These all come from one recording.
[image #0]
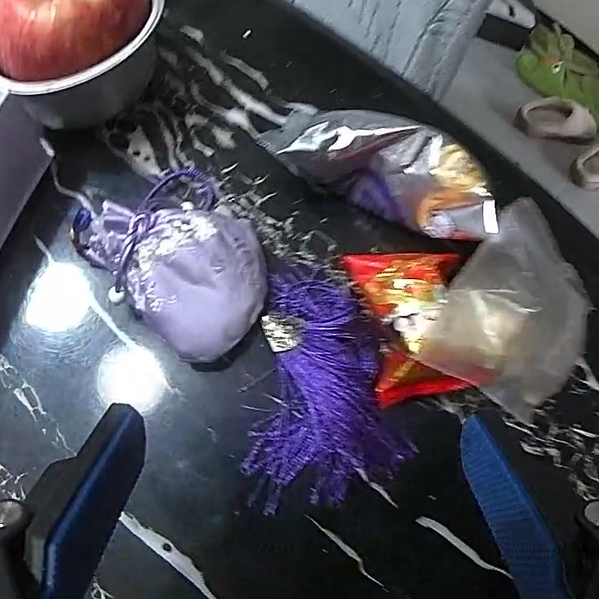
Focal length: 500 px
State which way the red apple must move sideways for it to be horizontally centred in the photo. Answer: right
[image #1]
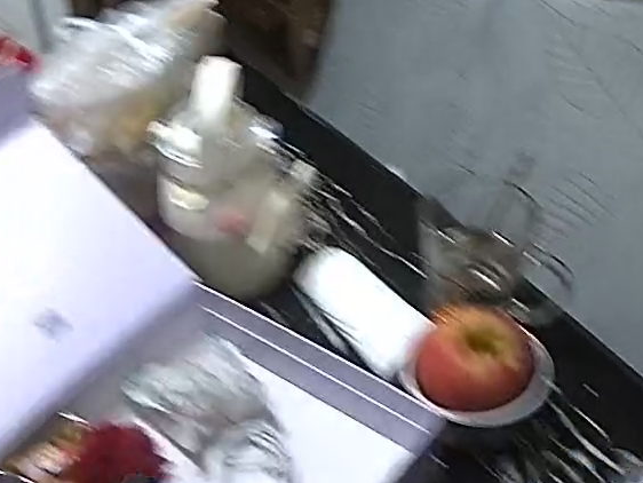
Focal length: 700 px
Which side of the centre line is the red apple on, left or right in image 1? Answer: right
